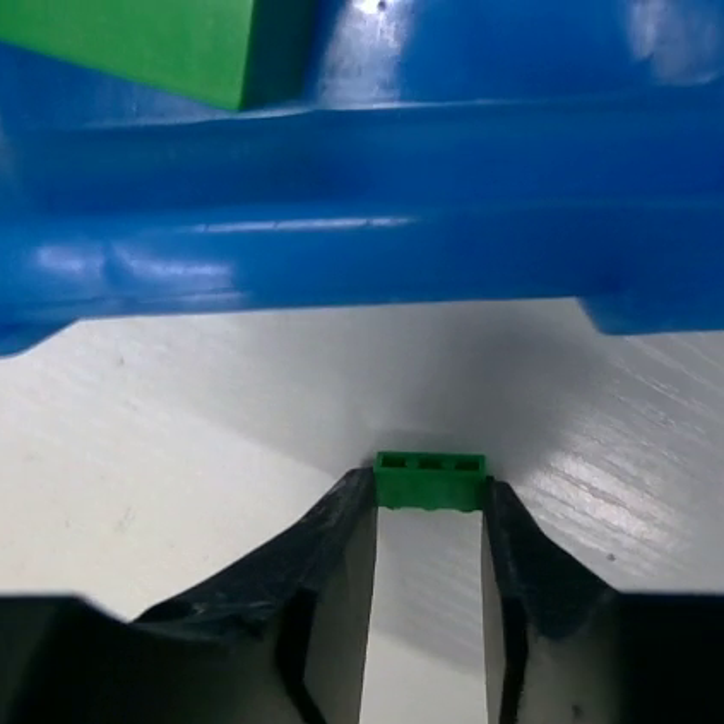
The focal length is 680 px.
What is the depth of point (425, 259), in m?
0.073
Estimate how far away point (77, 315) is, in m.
0.078
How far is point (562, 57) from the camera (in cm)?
10.7
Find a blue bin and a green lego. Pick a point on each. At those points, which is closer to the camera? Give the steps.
Blue bin: pixel (678, 163), depth ≈ 8.0 cm
Green lego: pixel (411, 480), depth ≈ 14.5 cm
Comparison: 8.0 < 14.5
Answer: blue bin
